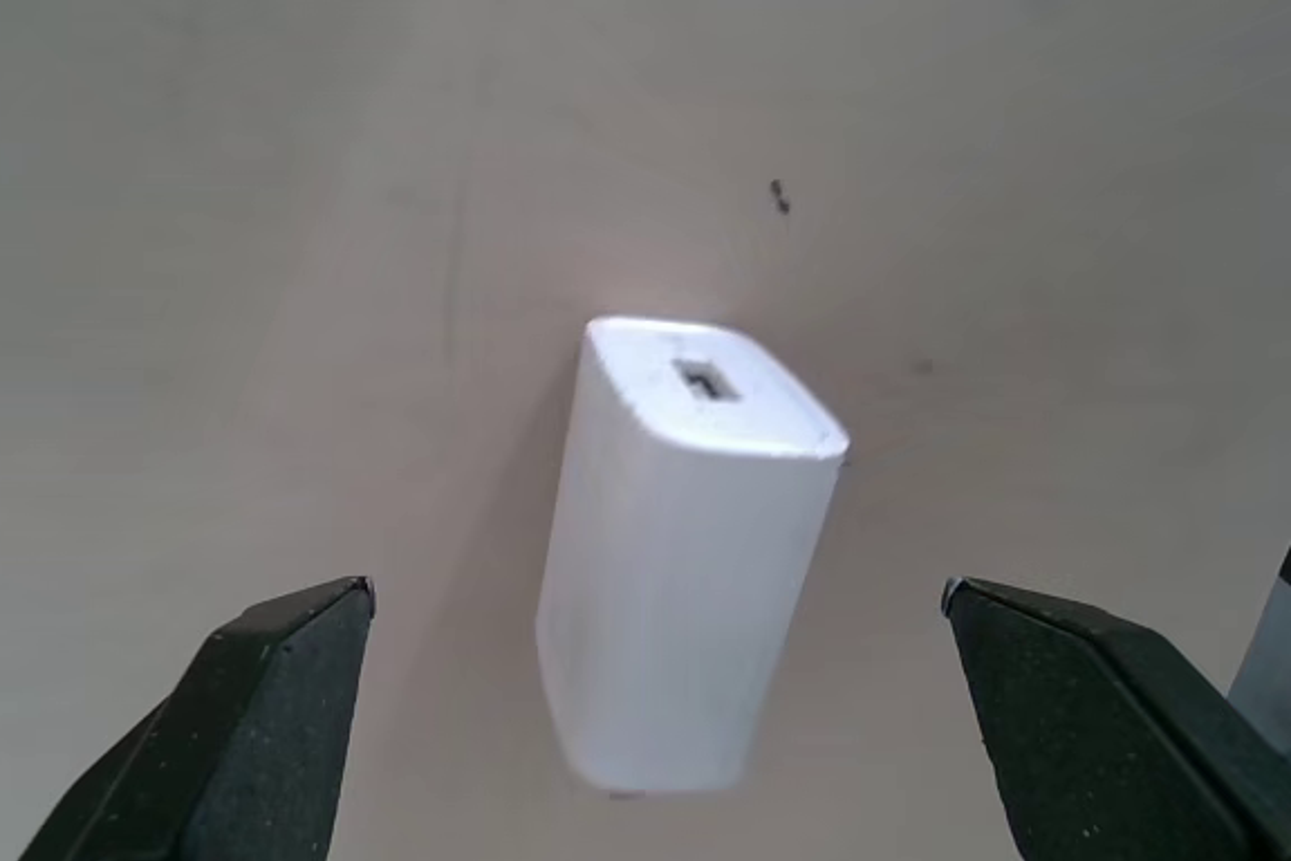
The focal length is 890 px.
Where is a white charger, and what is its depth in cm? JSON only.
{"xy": [700, 454], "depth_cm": 9.4}
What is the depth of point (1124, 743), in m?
0.072
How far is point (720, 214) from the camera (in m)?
0.115
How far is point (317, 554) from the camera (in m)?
0.133
